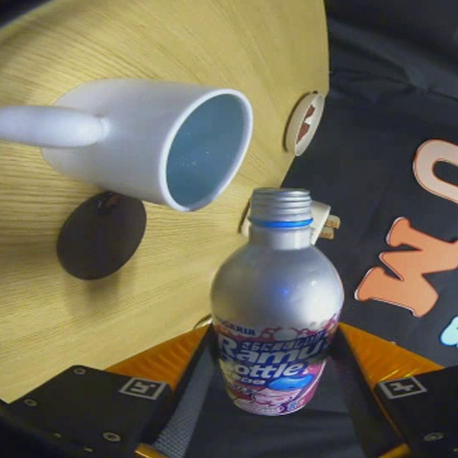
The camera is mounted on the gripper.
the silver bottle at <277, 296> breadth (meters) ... 0.060
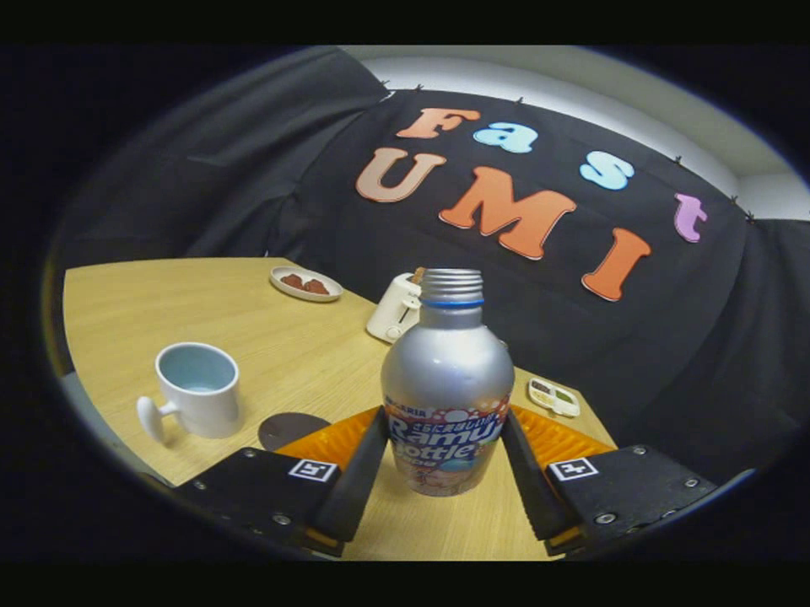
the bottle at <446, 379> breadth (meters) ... 0.060
